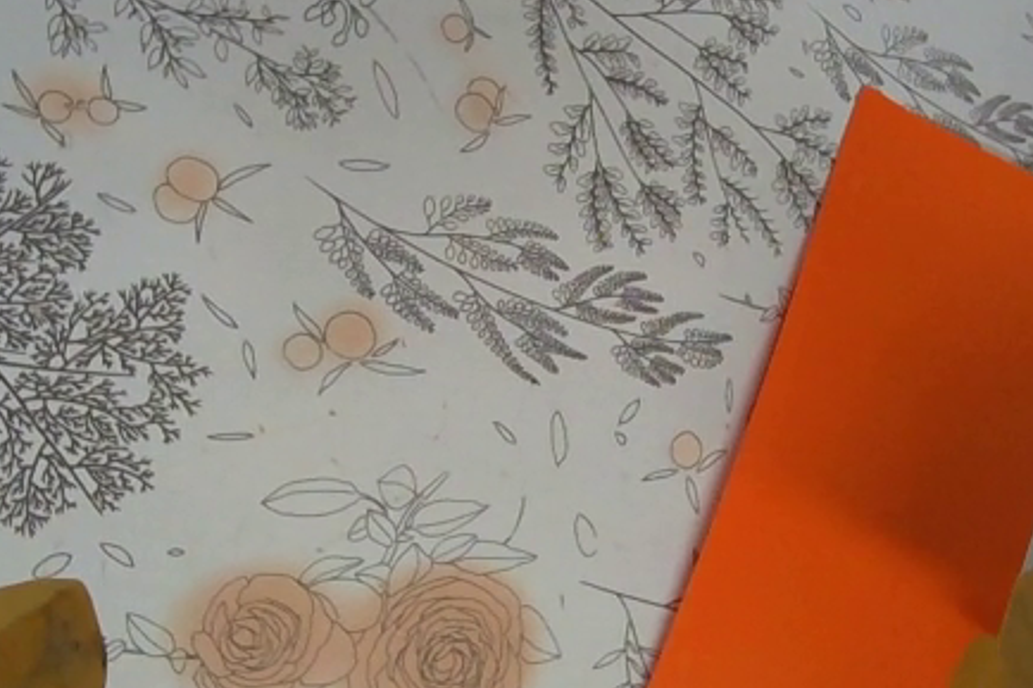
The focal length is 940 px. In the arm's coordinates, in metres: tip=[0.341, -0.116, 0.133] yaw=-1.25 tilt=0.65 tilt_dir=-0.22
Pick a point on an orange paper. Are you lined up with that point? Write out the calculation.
Orange paper: at (865, 546)
Where the gripper would land if lowered straight down: (347, 483)
Gap right in the image: about 0.141 m
Gap up in the image: about -0.025 m
Image right, in the arm's axes = (cos(yaw), sin(yaw)) = (cos(-1.25), sin(-1.25)) = (0.315, -0.949)
Image up, in the arm's axes = (-sin(yaw), cos(yaw)) = (0.949, 0.315)
Move = gap right * image right + gap up * image up = 0.141 * (0.315, -0.949) + (-0.025) * (0.949, 0.315) = (0.021, -0.142) m
New position = tip + move = (0.341, -0.116) + (0.021, -0.142) = (0.362, -0.258) m
Distance to move = sqrt(0.021^2 + (-0.142)^2) = 0.144 m
Lined up (within 0.02 m)? 0.144 >= 0.02, so no
